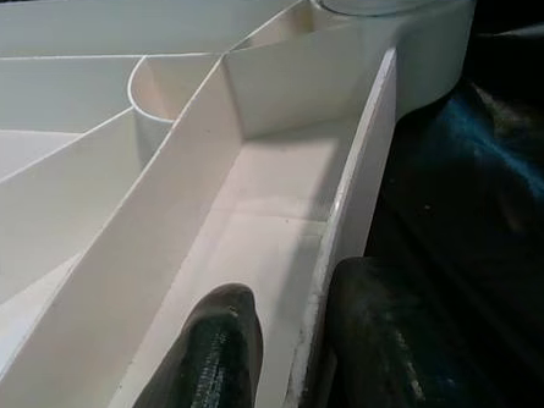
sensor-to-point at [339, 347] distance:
7.9 cm
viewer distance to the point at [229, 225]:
16.0 cm
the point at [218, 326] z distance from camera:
7.2 cm
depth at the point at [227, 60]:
17.4 cm
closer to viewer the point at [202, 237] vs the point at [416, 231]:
The point at [416, 231]
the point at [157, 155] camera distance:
13.5 cm
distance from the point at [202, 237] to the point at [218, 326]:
8.8 cm
